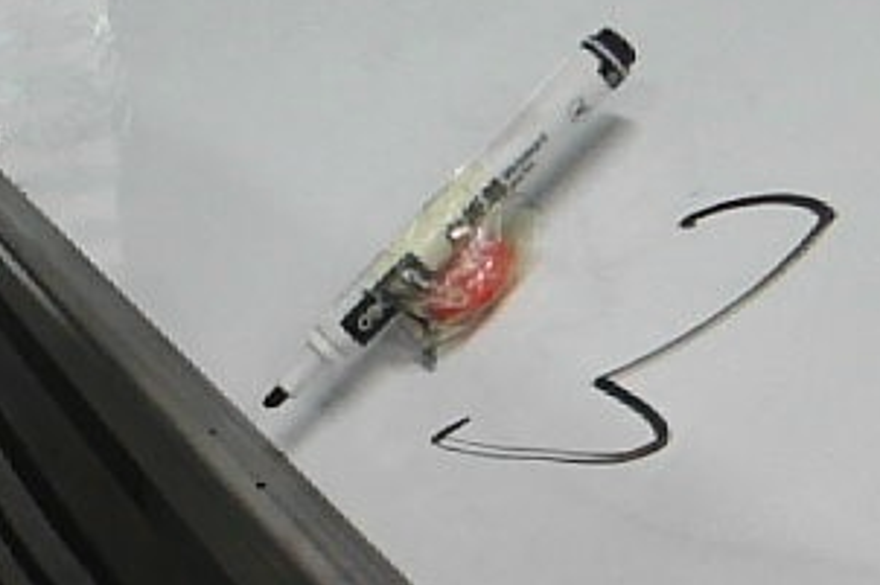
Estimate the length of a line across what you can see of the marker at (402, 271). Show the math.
Actual size ≈ 13.6 cm
Edge pixels: (272, 407), (626, 40)
Size in the image = √((626 − 272)² + (407 − 40)²) = 510 px
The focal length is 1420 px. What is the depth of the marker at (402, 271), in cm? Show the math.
Depth = focal length × actual size / size in the image = 1420 × 13.6 / 510 = 37.9 cm
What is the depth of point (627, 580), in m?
0.315
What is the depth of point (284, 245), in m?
0.459
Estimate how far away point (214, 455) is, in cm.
41.4
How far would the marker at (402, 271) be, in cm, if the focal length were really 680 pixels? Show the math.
Depth = focal length × actual size / size in the image = 680 × 13.6 / 510 = 18.1 cm
